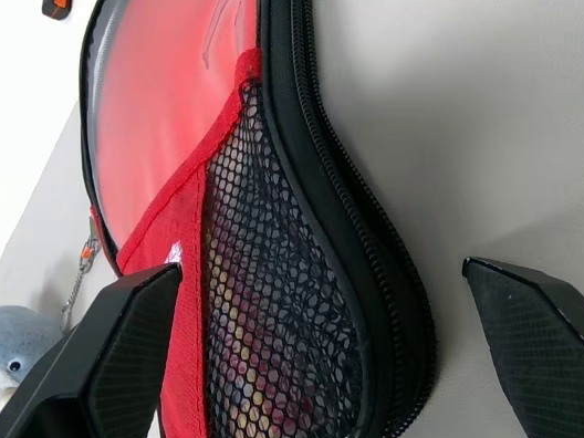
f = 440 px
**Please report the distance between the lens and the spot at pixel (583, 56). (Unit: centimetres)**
Somewhere near 10 centimetres.

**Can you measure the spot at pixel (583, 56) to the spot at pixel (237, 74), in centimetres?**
Straight line: 9 centimetres.

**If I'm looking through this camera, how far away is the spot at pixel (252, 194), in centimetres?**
It's 13 centimetres away.

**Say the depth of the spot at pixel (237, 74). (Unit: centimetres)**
It's 14 centimetres away.

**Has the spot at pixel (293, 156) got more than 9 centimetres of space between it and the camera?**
yes

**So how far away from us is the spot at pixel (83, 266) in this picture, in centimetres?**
Around 29 centimetres.

